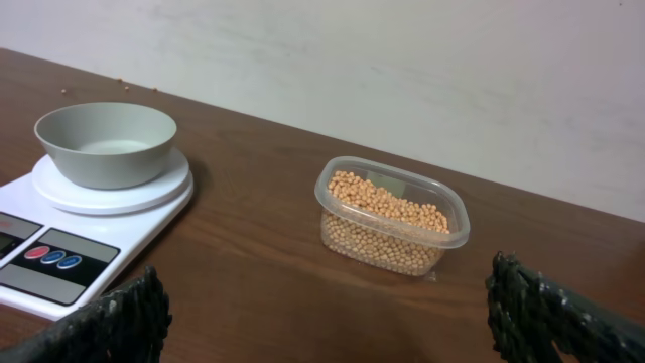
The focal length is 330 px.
Q: If the bowl @ (106,139) were slid sideways to the nearer side edge of the photo, which edge would it reach, left or right?
A: left
Q: For the slowest grab of the bowl @ (106,139), should the gripper parked at the right or left edge of the picture be used?
A: right
Q: Which thirds line could the white scale @ (77,230) reach without crossing the centre of the frame: right or left?
A: left
